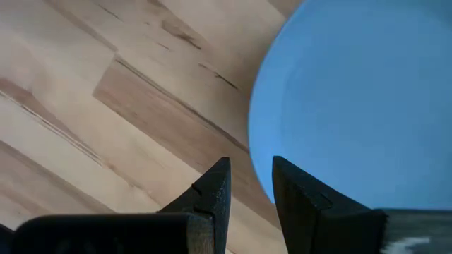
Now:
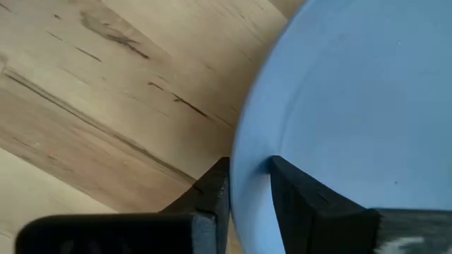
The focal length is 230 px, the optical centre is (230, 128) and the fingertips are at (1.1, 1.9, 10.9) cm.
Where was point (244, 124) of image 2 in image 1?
[254, 99]
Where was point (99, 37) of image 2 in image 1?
[171, 35]
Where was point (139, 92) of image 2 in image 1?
[193, 71]
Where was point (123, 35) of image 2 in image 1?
[186, 34]
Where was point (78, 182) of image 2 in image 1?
[149, 131]
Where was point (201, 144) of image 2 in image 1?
[231, 108]
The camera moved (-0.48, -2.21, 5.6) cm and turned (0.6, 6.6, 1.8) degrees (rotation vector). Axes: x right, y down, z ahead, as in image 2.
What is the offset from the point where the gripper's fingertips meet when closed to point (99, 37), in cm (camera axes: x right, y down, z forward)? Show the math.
Same point in image 1: (171, 35)
Lens distortion: small
Without the rotation = (171, 35) rotated by (-0.6, -6.6, -1.8) degrees = (139, 37)
Disparity in x = 139 − 99 = 40 px
Pixels from centre = 139 − 230 = -91 px
Depth = (focal length × move right − pixels from centre × move ahead) ÷ disparity = (230 × (-0.48) − (-91) × 5.6) ÷ 40 = (-110.4 − (-509.6)) ÷ 40 = 399.2 ÷ 40 = 10.0 cm
Right of the camera = (x − centre x) × depth ÷ focal length = (99 − 230) × 10.0 ÷ 230 = -5.7 cm
Down from the camera = (y − centre y) × depth ÷ focal length = (37 − 128) × 10.0 ÷ 230 = -4.0 cm
From the fingertips = (right, down, depth) − fingertips = (-5.7, -4.0, 10.0) − (1.1, 1.9, 10.9) = (-6.8, -5.9, -0.9) cm
Between the fingers? no
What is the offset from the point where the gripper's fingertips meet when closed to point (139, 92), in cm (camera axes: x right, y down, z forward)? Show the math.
Same point in image 1: (193, 71)
Lens distortion: small
Without the rotation = (193, 71) rotated by (-0.6, -6.6, -1.8) degrees = (164, 74)
Disparity in x = 164 − 139 = 25 px
Pixels from centre = 164 − 230 = -66 px
Depth = (focal length × move right − pixels from centre × move ahead) ÷ disparity = (230 × (-0.48) − (-66) × 5.6) ÷ 25 = (-110.4 − (-369.6)) ÷ 25 = 259.2 ÷ 25 = 10.4 cm
Right of the camera = (x − centre x) × depth ÷ focal length = (139 − 230) × 10.4 ÷ 230 = -4.1 cm
Down from the camera = (y − centre y) × depth ÷ focal length = (92 − 128) × 10.4 ÷ 230 = -1.6 cm
From the fingertips = (right, down, depth) − fingertips = (-4.1, -1.6, 10.4) − (1.1, 1.9, 10.9) = (-5.2, -3.5, -0.5) cm
Between the fingers? no
